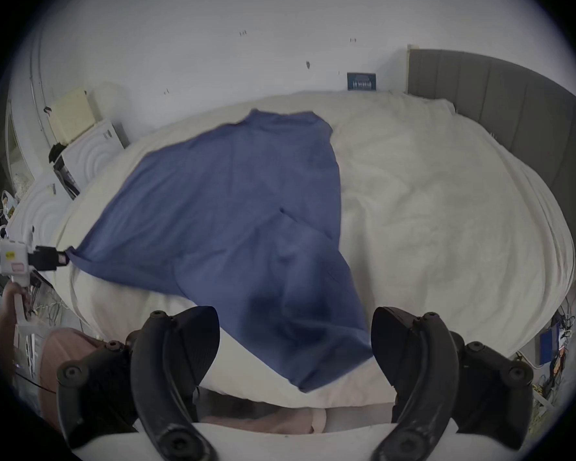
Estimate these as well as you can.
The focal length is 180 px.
Q: What is the distance between the camera and the point at (135,241)? In inches, please.
A: Roughly 9.7 inches from the viewpoint.
Q: Is the point at (290,267) more in the foreground than the point at (176,171)?
A: yes
Q: Along the viewing direction, how far away is the point at (348,148)? In inches, please.
A: 12.1 inches or so.
Q: depth from camera for the point at (246,235)
In inches, please.
A: Maybe 9.2 inches.
Q: Let me know the depth of the point at (357,320). In inches, please.
A: About 5.8 inches.
